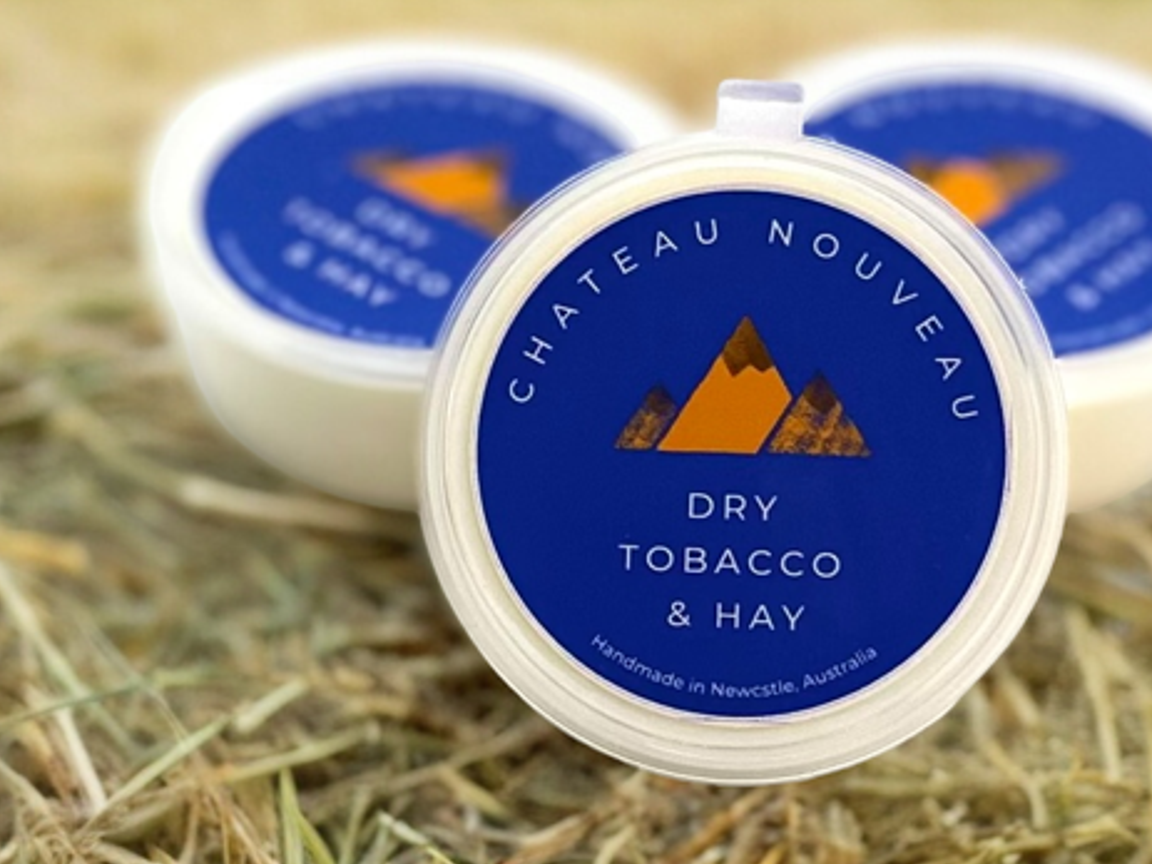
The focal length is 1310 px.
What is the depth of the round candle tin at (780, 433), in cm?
12.9
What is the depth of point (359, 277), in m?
0.190
